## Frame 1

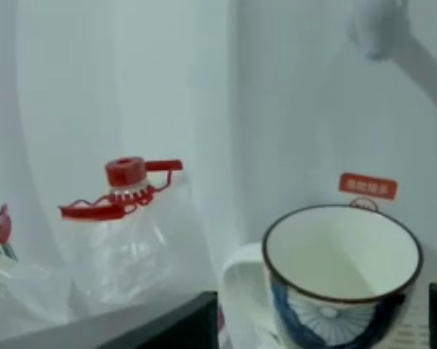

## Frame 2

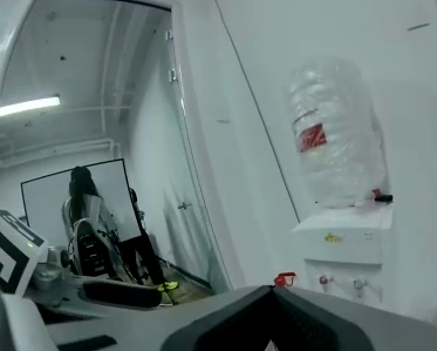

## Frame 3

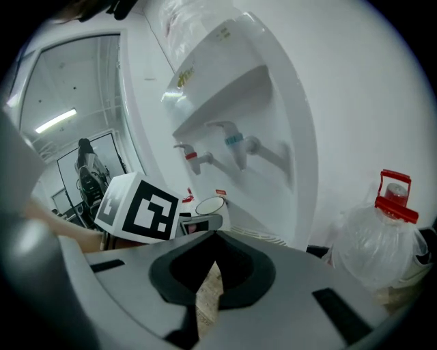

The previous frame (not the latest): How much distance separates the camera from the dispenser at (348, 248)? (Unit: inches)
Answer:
13.6
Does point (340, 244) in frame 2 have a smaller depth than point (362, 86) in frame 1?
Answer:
no
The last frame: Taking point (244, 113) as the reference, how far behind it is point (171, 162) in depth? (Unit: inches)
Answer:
21.4
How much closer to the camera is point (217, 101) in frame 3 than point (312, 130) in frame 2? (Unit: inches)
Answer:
12.0
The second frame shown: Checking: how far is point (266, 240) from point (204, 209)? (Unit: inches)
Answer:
15.5
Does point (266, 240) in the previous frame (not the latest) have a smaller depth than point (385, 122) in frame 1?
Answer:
no
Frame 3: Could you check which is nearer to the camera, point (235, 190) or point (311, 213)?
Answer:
point (311, 213)
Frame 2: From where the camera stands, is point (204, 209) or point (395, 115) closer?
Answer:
point (395, 115)
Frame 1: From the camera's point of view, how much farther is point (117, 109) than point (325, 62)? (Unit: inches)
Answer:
16.9
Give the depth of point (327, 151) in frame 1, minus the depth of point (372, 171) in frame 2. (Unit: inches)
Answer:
-9.4
